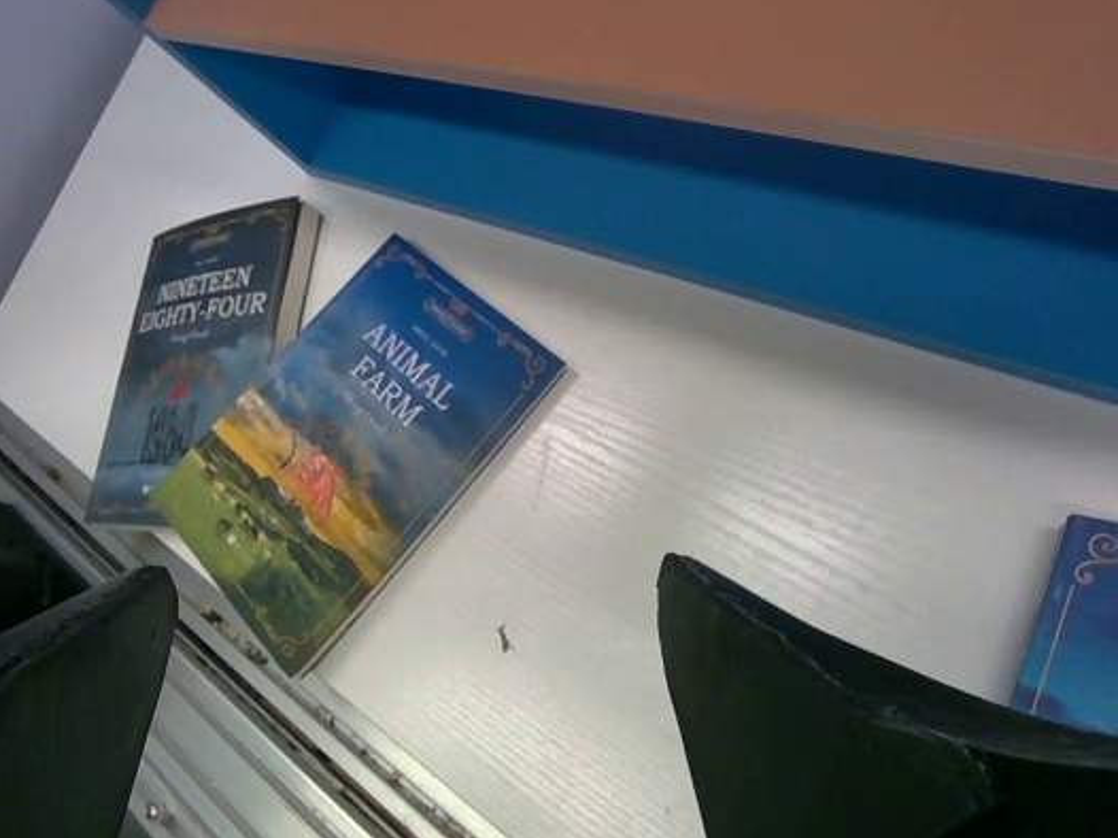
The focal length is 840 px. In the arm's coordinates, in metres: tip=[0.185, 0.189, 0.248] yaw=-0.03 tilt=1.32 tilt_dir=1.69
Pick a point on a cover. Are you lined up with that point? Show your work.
Cover: at (1068, 677)
Spot straight below the gripper: (732, 710)
Error right in the picture ≈ 0.107 m
Error up in the picture ≈ -0.001 m
Picture right, in the arm's axes = (cos(yaw), sin(yaw)) = (cos(-0.03), sin(-0.03)) = (1.000, -0.030)
Picture up, in the arm's axes = (-sin(yaw), cos(yaw)) = (0.030, 1.000)
Move = error right * picture right + error up * picture up = 0.107 * (1.000, -0.030) + (-0.001) * (0.030, 1.000) = (0.107, -0.004) m
Target = tip + move = (0.185, 0.189) + (0.107, -0.004) = (0.292, 0.185) m
Length of the move = sqrt(0.107^2 + (-0.004)^2) = 0.107 m
Lined up (within 0.02 m)? 0.107 >= 0.02, so no
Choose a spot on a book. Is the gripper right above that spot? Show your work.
Book: at (322, 477)
Spot straight below the gripper: (732, 710)
Error right in the picture ≈ -0.188 m
Error up in the picture ≈ 0.131 m
Picture right, in the arm's axes = (cos(yaw), sin(yaw)) = (cos(-0.03), sin(-0.03)) = (1.000, -0.030)
Picture up, in the arm's axes = (-sin(yaw), cos(yaw)) = (0.030, 1.000)
Move = error right * picture right + error up * picture up = -0.188 * (1.000, -0.030) + 0.131 * (0.030, 1.000) = (-0.184, 0.137) m
Target = tip + move = (0.185, 0.189) + (-0.184, 0.137) = (0.001, 0.326) m
Length of the move = sqrt((-0.184)^2 + 0.137^2) = 0.229 m
Lined up (within 0.02 m)? 0.229 >= 0.02, so no
